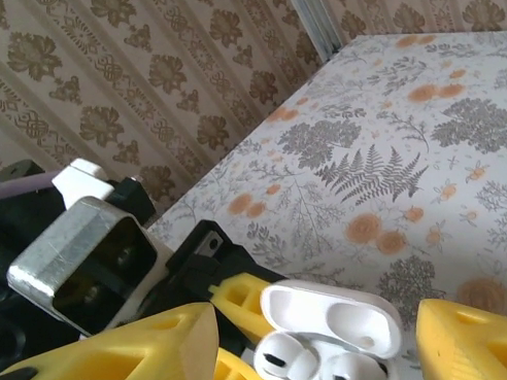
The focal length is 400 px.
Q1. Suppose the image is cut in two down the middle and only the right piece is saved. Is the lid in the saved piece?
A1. yes

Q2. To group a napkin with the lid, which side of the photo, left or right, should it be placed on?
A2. right

